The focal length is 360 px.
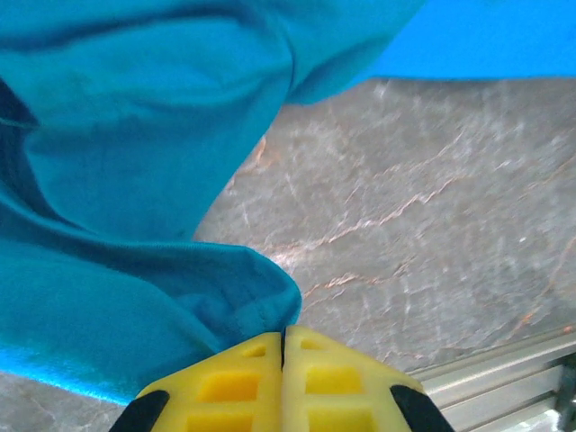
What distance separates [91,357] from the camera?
107 millimetres

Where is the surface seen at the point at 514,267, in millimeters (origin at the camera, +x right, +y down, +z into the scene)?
(150, 33, 229)

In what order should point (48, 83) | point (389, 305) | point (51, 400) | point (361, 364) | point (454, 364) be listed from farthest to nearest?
point (454, 364)
point (389, 305)
point (51, 400)
point (48, 83)
point (361, 364)

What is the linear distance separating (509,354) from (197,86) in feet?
0.88

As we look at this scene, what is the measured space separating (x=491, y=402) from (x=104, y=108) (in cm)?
30.1

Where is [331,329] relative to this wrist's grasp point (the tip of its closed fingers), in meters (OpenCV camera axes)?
(0.023, 0.022, 0.085)

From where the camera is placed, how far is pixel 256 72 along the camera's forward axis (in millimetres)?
123

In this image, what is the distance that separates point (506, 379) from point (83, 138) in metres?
0.30

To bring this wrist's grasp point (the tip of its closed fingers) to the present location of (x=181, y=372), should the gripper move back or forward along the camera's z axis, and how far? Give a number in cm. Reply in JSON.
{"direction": "back", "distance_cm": 2.4}

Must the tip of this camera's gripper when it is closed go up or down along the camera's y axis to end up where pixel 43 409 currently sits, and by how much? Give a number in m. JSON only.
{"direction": "down", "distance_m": 0.038}

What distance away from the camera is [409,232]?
0.607 ft

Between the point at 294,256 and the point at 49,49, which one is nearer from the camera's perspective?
the point at 49,49

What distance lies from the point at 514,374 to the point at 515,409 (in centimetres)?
3.6

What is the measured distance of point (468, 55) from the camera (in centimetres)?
16.1

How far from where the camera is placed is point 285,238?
15.7 cm

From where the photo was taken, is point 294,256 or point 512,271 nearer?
point 294,256

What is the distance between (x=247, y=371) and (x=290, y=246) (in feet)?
0.29

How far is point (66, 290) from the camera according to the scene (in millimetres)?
107

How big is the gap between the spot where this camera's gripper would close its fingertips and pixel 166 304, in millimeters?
47

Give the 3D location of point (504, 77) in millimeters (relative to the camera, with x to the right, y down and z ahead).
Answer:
(110, -69, 174)

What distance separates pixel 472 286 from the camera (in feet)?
0.71

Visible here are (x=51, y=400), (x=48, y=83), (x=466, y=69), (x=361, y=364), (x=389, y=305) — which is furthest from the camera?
(x=389, y=305)

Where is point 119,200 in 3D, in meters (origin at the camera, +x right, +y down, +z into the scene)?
(-0.056, -0.006, 0.120)

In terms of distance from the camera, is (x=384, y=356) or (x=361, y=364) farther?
(x=384, y=356)

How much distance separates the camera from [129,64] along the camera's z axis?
10.8cm

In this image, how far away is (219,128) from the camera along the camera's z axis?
0.413 ft
